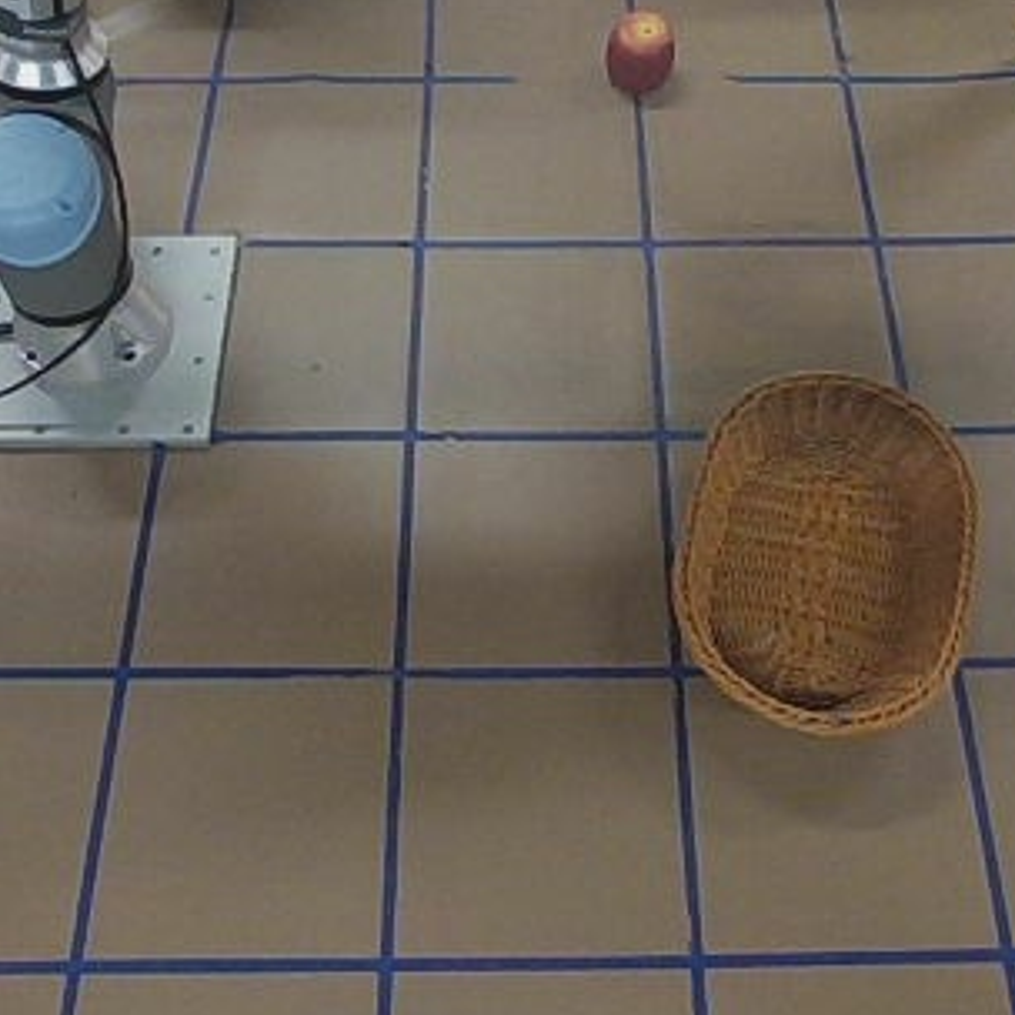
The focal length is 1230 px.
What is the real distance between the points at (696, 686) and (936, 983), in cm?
29.0
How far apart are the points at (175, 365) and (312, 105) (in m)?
0.383
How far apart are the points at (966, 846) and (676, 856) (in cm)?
23.3
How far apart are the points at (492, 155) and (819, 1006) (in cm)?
91.2
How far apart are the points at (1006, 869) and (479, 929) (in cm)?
41.9
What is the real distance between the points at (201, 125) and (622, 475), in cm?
64.8
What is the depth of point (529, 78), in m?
1.421
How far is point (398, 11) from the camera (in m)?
1.481
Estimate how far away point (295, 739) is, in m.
1.035
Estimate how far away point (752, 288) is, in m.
1.268
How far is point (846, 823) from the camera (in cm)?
99.8
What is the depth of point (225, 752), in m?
1.032
